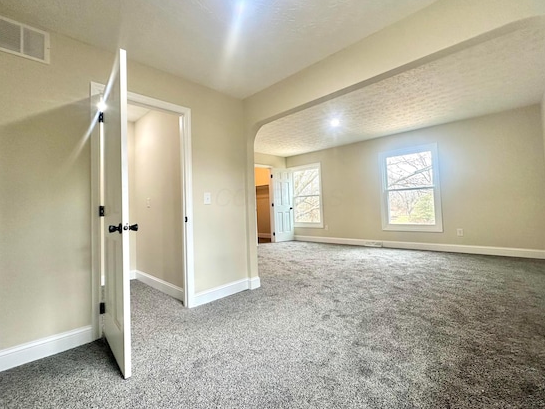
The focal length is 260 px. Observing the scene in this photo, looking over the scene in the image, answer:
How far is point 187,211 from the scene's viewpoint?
8.54ft

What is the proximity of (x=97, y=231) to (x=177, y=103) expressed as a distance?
1368 millimetres

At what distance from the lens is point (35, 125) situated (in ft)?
5.92

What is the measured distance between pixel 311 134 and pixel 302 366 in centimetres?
428

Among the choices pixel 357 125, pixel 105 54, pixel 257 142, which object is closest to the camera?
pixel 105 54

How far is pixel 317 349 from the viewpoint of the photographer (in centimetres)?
172

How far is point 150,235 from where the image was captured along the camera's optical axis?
134 inches

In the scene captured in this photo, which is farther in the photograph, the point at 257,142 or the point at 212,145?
the point at 257,142

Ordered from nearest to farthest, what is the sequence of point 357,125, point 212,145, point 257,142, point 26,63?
1. point 26,63
2. point 212,145
3. point 357,125
4. point 257,142

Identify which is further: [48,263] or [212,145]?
[212,145]

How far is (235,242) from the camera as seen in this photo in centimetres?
303

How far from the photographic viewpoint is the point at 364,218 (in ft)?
18.9

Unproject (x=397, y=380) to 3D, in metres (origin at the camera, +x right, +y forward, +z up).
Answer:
(0.67, 1.39, -0.93)

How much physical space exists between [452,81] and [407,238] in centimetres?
312

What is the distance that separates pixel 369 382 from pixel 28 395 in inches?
70.5

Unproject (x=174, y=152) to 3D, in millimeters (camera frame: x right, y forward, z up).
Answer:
(-1092, 2904, 586)

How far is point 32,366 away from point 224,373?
125 centimetres

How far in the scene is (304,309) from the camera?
2.38m

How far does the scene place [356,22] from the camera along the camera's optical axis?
1.81m

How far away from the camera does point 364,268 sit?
375 cm

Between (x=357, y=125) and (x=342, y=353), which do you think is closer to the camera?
(x=342, y=353)

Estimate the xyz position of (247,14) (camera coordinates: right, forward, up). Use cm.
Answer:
(-17, 172, 129)

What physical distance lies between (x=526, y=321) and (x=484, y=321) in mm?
302
